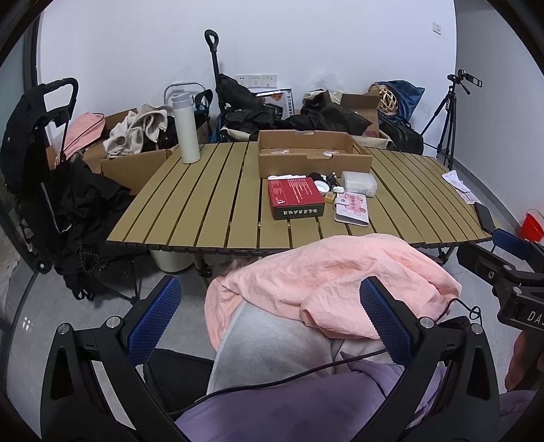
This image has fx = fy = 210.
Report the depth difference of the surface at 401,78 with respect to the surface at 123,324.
89.3 cm
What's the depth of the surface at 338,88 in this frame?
105.7 cm
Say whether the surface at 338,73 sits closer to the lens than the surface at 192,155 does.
No
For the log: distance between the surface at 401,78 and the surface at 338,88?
47.3 cm
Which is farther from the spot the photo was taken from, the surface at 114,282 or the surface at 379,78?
The surface at 379,78
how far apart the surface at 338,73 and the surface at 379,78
28.0 cm
